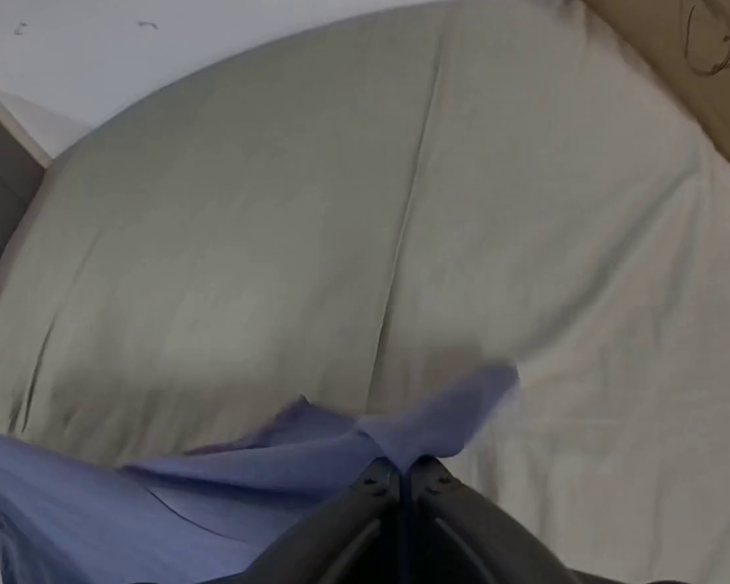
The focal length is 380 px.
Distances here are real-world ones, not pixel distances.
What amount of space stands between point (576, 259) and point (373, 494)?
0.27 metres

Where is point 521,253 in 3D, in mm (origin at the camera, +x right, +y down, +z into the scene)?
(129, -32, 293)

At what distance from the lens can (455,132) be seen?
1.263 feet

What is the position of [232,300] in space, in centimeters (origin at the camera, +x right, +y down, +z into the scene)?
(-12.9, 0.8, 35.3)

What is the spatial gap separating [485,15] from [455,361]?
2.055 feet

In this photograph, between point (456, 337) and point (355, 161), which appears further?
point (355, 161)

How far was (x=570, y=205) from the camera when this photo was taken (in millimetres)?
302

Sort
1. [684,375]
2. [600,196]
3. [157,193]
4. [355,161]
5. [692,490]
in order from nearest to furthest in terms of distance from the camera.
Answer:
1. [692,490]
2. [684,375]
3. [600,196]
4. [355,161]
5. [157,193]

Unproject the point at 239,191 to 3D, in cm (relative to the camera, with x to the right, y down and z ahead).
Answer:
(-15.3, -12.2, 43.3)

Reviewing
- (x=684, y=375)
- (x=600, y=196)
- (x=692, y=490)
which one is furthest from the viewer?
(x=600, y=196)

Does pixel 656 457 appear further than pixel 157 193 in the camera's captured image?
No

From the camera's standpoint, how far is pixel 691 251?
248 mm

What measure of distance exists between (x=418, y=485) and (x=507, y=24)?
68.7cm

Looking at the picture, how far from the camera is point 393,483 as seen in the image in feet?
0.29

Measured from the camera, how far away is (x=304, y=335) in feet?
1.03

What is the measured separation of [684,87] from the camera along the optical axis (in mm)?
330

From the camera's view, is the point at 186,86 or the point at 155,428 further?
the point at 186,86

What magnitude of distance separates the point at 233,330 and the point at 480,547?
12.28 inches

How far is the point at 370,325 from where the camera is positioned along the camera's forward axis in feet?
0.98

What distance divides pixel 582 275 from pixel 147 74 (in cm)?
100.9

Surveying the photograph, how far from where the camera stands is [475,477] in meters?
0.23

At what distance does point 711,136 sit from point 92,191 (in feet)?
3.27

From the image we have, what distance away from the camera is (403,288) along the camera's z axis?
0.31 m
